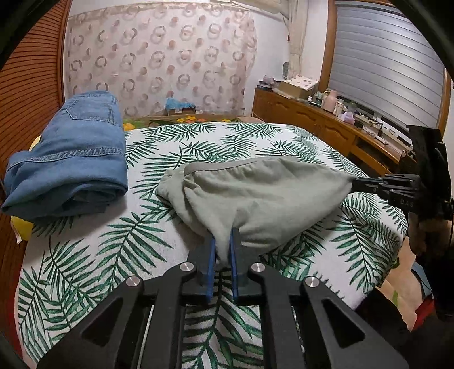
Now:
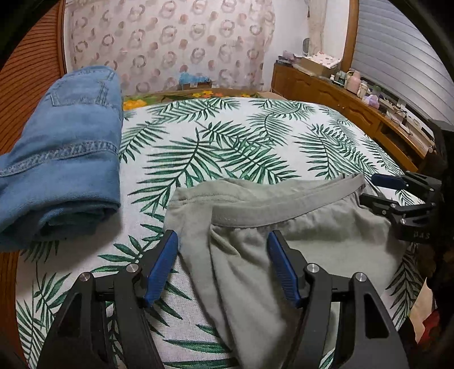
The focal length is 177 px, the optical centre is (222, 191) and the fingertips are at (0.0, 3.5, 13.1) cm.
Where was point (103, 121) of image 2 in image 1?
[114, 134]
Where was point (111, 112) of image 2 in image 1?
[118, 129]
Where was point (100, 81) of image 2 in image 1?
[106, 105]
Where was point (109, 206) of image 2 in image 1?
[121, 188]
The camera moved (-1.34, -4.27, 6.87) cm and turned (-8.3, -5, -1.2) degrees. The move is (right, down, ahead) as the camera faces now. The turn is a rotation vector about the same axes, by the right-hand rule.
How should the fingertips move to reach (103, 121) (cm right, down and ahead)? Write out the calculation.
Match in image 1: (114, 134)
Lens distortion: large, but it has little effect on this depth
Corrected for the turn = (114, 134) rotated by (8.3, 5, 1.2) degrees = (130, 106)
Disparity in x = 130 - 103 = 27 px
Pixels from centre = 130 - 222 = -92 px
Depth = (focal length · move right - pixels from centre · move ahead) / disparity = (177 · (-1.34) - (-92) · 6.87) / 27 = (-237.18 - (-632.04)) / 27 = 394.86 / 27 = 14.6 cm
Right of the camera ≈ -12.7 cm
Down from the camera ≈ -7.5 cm
Offset = (right, down, depth) - fingertips = (-12.7, -7.5, 14.6) - (0.0, 3.5, 13.1) = (-12.7, -11.0, 1.5) cm
Between the fingers? no
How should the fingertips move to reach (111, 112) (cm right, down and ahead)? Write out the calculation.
Match in image 1: (118, 129)
Lens distortion: large, but it has little effect on this depth
Corrected for the turn = (118, 129) rotated by (8.3, 5, 1.2) degrees = (134, 100)
Disparity in x = 134 - 111 = 23 px
Pixels from centre = 134 - 222 = -88 px
Depth = (focal length · move right - pixels from centre · move ahead) / disparity = (177 · (-1.34) - (-88) · 6.87) / 23 = (-237.18 - (-604.56)) / 23 = 367.38 / 23 = 16.0 cm
Right of the camera ≈ -13.0 cm
Down from the camera ≈ -9.1 cm
Offset = (right, down, depth) - fingertips = (-13.0, -9.1, 16.0) - (0.0, 3.5, 13.1) = (-13.0, -12.6, 2.9) cm
Between the fingers? no
